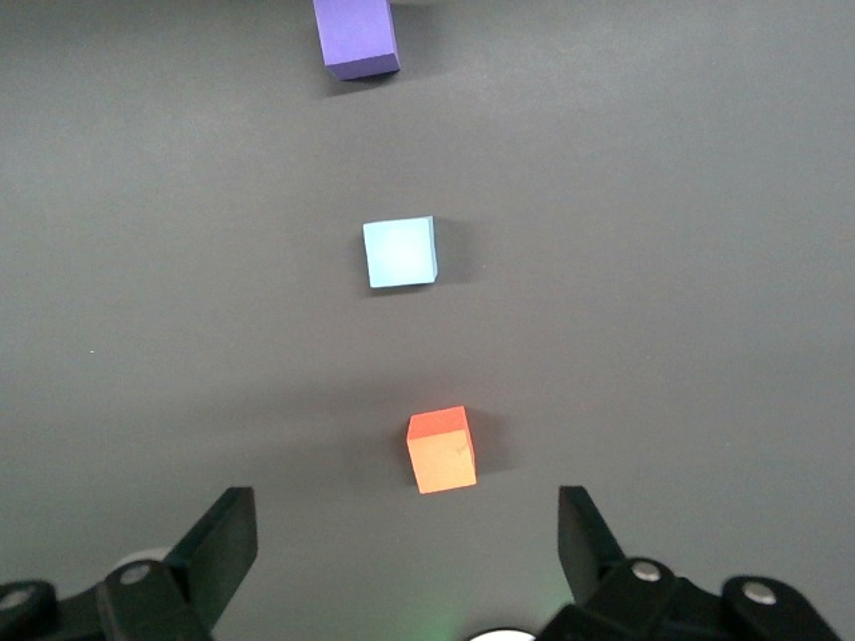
(1) Width across the blue block at (398, 246), please. Reply in plain English.
Solution: A gripper closing on the blue block at (398, 246) needs an opening of about 6.1 cm.
(2) Let's figure out how wide the orange block at (437, 434) is. Reply in plain English.
Solution: The breadth of the orange block at (437, 434) is about 6.2 cm.
(3) Kindly provide the distance between the blue block at (398, 246) and the orange block at (437, 434). Reply in plain English.
Solution: Measured in 3D, the distance from the blue block at (398, 246) to the orange block at (437, 434) is 19.1 cm.
